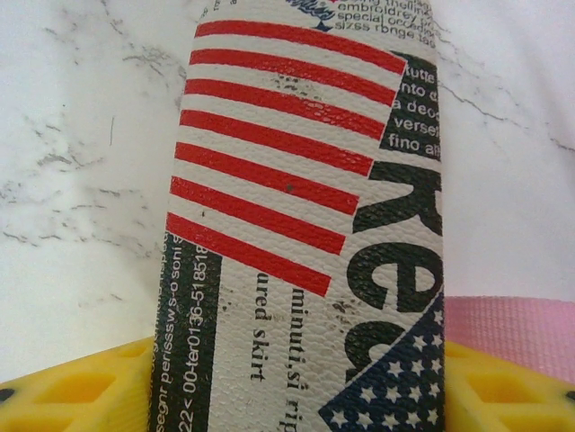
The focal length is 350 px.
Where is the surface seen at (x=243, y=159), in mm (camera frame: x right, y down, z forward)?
(-9, -12, 73)

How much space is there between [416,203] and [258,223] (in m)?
0.03

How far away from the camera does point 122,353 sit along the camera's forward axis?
3.14 inches

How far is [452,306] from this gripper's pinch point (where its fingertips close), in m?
0.05

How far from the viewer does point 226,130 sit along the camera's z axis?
0.247 feet

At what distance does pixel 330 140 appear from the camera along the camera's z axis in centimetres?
7.0

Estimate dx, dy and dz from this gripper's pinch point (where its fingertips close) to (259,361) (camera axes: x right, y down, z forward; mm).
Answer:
(-6, -9, -27)

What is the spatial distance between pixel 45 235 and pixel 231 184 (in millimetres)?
69

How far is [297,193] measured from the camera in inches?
2.73

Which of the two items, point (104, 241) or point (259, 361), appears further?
point (104, 241)

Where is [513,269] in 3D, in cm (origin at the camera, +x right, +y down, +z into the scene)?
(6.7, 1.5, 10.3)

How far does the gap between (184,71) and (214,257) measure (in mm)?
70

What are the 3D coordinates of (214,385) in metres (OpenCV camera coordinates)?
(-0.014, 0.032, 0.067)

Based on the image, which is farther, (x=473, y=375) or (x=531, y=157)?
(x=531, y=157)

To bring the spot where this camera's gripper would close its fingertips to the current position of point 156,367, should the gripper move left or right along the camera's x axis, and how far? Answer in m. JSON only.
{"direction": "left", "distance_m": 0.027}

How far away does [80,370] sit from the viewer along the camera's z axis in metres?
0.07

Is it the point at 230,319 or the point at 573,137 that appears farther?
the point at 573,137

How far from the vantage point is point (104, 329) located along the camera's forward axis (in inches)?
3.93

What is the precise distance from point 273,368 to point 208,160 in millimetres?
44

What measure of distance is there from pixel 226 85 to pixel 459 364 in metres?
0.08

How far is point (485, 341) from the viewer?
91 mm

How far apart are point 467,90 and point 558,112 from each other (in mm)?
29

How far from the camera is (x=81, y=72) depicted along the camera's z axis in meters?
0.11

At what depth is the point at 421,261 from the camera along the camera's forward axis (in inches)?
2.59

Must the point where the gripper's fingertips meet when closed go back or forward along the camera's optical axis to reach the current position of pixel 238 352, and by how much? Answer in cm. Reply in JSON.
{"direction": "back", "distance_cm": 2.6}
